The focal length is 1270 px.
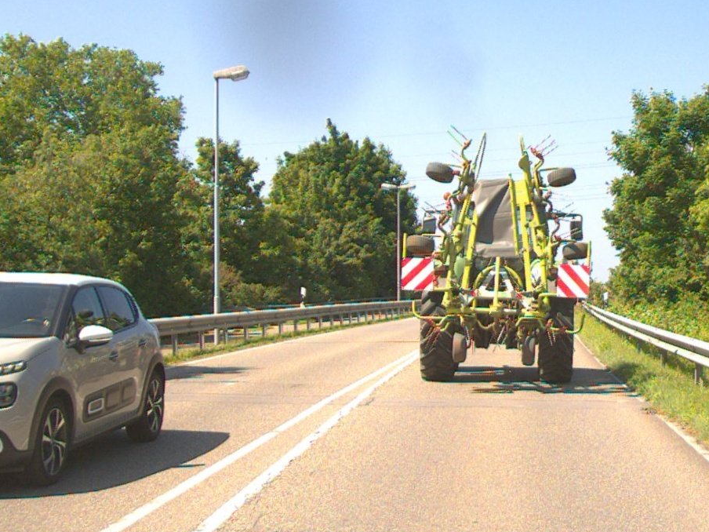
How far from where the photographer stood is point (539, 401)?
1556 centimetres

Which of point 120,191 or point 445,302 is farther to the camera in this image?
point 120,191

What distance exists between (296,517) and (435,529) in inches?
40.1

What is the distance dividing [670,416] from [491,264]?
471 centimetres

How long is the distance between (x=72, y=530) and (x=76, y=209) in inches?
1173

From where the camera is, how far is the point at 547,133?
17.4 m

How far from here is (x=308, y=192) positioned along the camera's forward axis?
79.1m

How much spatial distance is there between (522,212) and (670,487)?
8.31 metres

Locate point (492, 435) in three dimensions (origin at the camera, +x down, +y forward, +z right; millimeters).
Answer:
(1561, 12215, 1339)

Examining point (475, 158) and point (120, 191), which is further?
point (120, 191)

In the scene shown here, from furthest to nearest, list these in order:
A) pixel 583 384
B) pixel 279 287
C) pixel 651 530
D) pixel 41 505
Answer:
pixel 279 287 > pixel 583 384 > pixel 41 505 > pixel 651 530

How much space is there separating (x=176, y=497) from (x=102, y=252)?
28.5 m

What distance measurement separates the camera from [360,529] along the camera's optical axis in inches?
305

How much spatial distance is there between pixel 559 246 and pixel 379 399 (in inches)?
127

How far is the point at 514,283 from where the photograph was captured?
56.0ft

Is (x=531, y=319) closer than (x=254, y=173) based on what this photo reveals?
Yes

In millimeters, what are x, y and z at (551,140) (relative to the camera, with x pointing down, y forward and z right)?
(-1619, 16922, 2652)

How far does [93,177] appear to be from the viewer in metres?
39.5

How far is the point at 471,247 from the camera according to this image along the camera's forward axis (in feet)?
56.1

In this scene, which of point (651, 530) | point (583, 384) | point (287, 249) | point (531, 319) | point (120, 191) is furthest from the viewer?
point (287, 249)

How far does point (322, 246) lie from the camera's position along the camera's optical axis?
71796 millimetres

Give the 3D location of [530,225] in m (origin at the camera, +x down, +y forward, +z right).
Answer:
(-0.52, 17.06, 2.38)

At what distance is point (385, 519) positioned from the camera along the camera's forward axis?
7.94 meters
